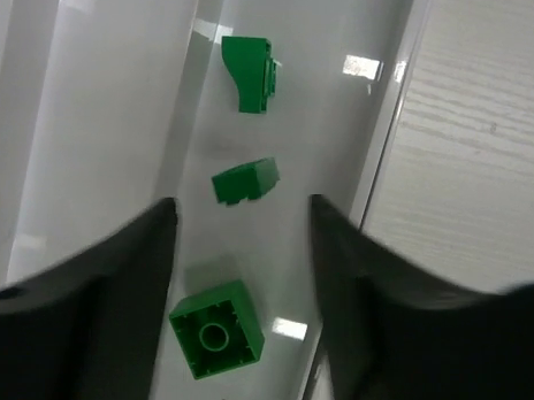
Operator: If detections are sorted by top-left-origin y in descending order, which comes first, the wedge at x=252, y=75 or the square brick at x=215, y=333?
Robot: the square brick
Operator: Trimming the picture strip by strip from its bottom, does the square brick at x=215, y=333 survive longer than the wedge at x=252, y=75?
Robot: no
